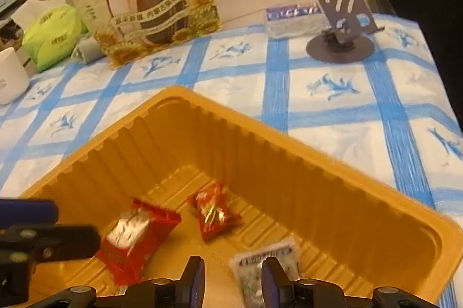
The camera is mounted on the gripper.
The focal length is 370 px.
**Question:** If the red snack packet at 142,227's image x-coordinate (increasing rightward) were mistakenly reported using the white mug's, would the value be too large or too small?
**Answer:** too small

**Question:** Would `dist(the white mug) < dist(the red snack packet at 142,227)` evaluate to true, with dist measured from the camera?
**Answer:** no

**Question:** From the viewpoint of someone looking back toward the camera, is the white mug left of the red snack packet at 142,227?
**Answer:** no

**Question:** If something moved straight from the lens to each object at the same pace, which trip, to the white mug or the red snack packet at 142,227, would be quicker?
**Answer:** the red snack packet

